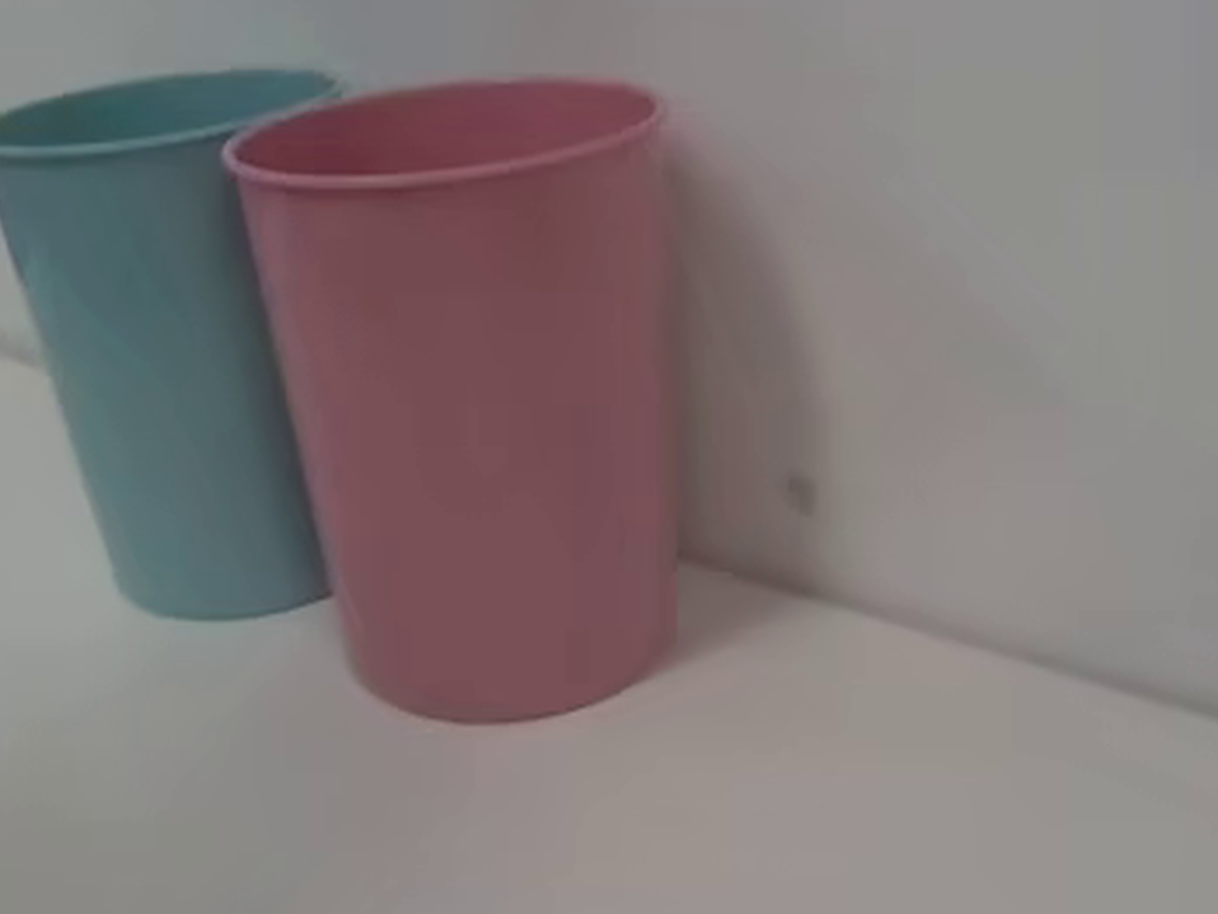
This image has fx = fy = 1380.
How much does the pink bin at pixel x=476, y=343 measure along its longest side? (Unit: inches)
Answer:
10.4 inches
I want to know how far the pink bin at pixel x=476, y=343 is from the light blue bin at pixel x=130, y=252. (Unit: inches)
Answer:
6.8 inches
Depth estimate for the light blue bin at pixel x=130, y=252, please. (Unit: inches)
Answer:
21.9 inches
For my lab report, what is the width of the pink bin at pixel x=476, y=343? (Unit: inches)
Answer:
5.8 inches
